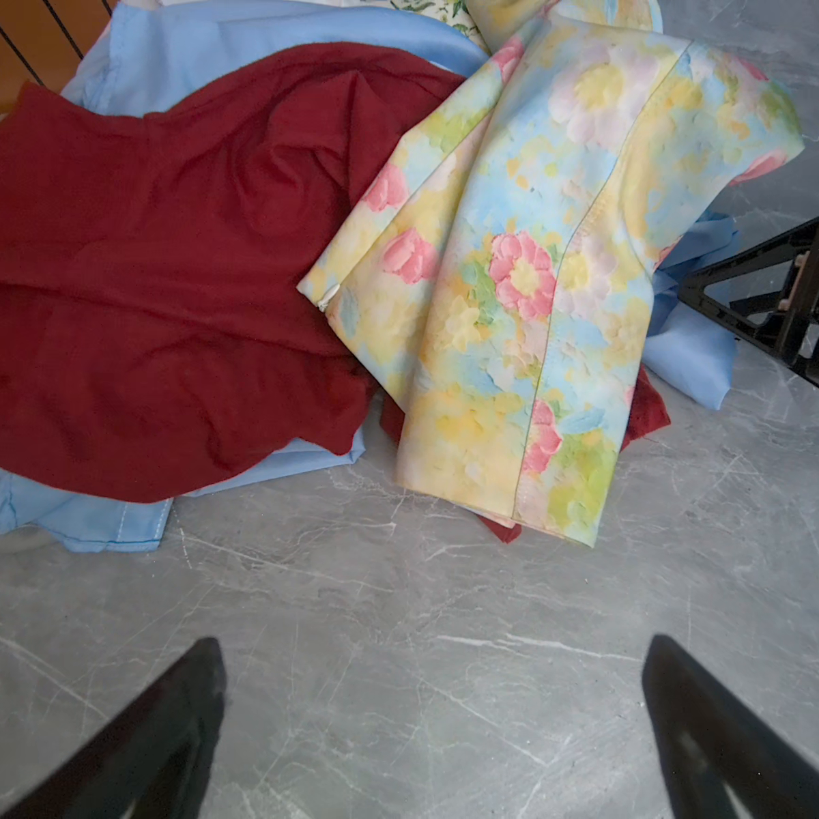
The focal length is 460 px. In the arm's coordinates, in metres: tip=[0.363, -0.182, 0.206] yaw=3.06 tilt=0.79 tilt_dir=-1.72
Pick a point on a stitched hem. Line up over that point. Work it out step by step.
Stitched hem: pixel (123, 524)
Going straight down, the gripper lands at: (410, 602)
Gap right in the picture ≈ -0.159 m
Gap up in the picture ≈ 0.039 m
Picture right, in the arm's axes = (cos(yaw), sin(yaw)) = (cos(3.06), sin(3.06)) = (-0.997, 0.082)
Picture up, in the arm's axes = (-sin(yaw), cos(yaw)) = (-0.082, -0.997)
Move = gap right * picture right + gap up * picture up = -0.159 * (-0.997, 0.082) + 0.039 * (-0.082, -0.997) = (0.155, -0.052) m
Target = tip + move = (0.363, -0.182) + (0.155, -0.052) = (0.518, -0.234) m
Distance to move = sqrt(0.155^2 + (-0.052)^2) = 0.163 m
Lined up before the move (within 0.02 m)? 0.163 >= 0.02, so no
